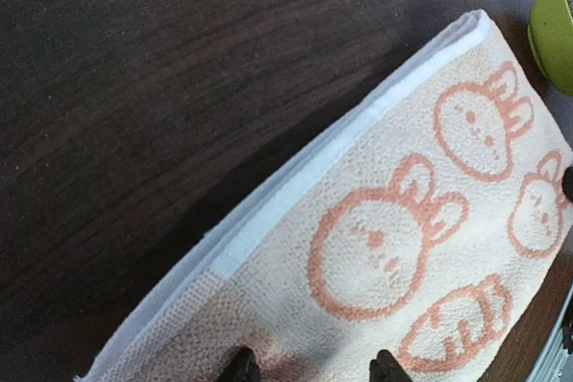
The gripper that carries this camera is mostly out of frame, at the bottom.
From the hand's current position, the small green bowl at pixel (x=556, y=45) is to the right.
On the wrist cam picture, the small green bowl is away from where the fingers aim, vertically, by twelve centimetres up.
Moving straight along its axis, the tool tip reaches the level of the small green bowl after fifteen centimetres.
